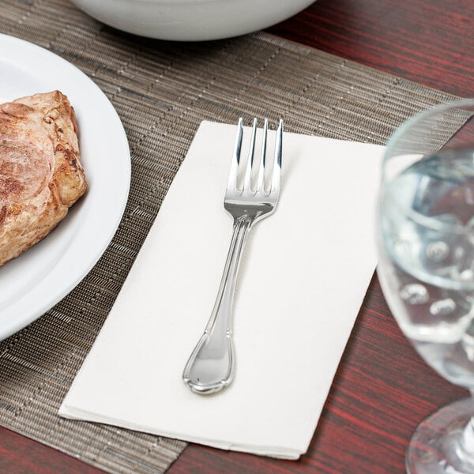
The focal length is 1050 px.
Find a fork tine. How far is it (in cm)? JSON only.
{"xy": [277, 159], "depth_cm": 65.9}
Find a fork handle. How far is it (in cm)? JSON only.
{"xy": [219, 326], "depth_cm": 58.0}
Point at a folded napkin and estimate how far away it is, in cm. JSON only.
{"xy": [268, 302], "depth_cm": 59.7}
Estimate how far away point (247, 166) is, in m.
0.657
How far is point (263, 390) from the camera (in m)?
0.561
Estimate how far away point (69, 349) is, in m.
0.600
